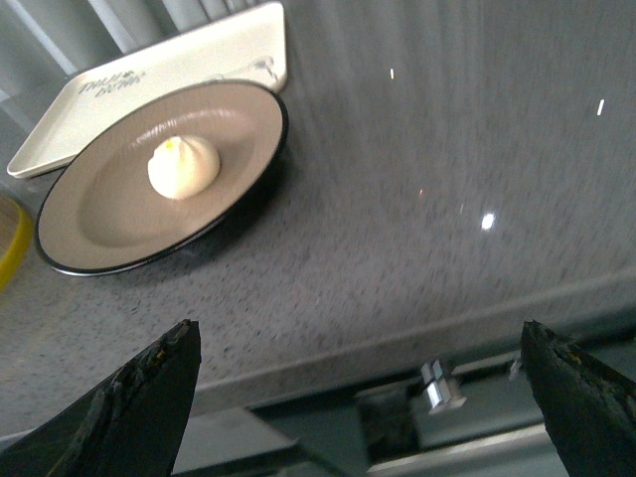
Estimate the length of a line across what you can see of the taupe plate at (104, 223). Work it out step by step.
Actual span: about 21.6 cm
Edges: (41, 253), (280, 101)
Span in the image = sqrt((280 - 41)^2 + (253 - 101)^2) = 283 px
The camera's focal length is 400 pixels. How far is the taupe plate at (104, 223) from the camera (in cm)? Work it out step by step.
Distance from the camera = focal length * actual span / span in the image = 400 * 21.6 / 283 = 30.5 cm
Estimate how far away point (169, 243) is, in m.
0.251
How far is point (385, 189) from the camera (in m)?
0.286
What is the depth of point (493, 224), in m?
0.238
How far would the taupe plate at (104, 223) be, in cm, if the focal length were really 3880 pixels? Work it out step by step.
Distance from the camera = focal length * actual span / span in the image = 3880 * 21.6 / 283 = 296.1 cm
